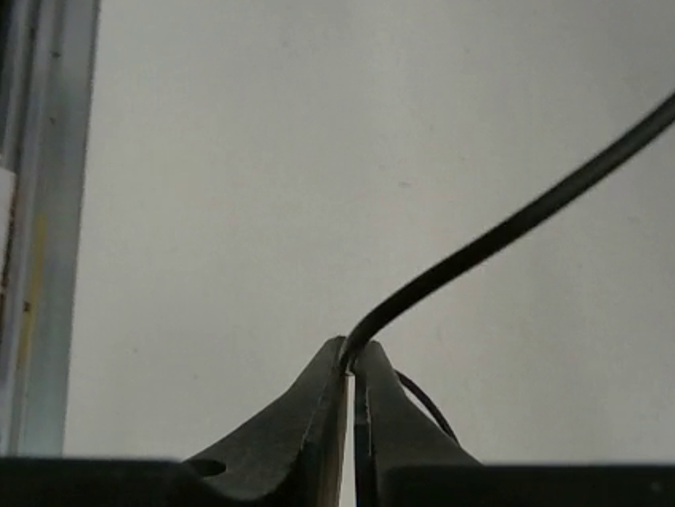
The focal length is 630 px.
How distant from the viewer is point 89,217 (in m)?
0.394

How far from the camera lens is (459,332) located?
358 millimetres

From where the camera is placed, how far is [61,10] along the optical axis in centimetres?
49.1

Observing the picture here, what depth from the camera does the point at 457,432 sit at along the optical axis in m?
0.332

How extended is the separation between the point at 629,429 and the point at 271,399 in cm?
19.9

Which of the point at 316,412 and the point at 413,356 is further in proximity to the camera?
the point at 413,356

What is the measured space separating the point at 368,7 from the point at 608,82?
7.28 inches

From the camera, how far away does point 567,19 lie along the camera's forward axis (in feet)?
1.537

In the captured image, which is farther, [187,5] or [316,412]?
[187,5]

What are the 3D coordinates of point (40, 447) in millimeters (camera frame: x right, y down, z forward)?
(-158, 103, 335)

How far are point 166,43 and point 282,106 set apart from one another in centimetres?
10.0

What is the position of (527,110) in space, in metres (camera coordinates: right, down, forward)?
(0.132, -0.099, 0.430)

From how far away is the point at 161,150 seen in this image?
1.368 ft

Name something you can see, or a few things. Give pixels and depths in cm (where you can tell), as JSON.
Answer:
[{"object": "cable", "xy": [588, 174]}, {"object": "metal rail", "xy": [45, 166], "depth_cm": 41.8}]

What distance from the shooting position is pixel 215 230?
39.0 cm

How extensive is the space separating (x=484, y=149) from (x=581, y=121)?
0.074 metres

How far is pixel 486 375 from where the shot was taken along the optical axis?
346 millimetres

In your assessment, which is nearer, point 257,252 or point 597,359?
point 597,359
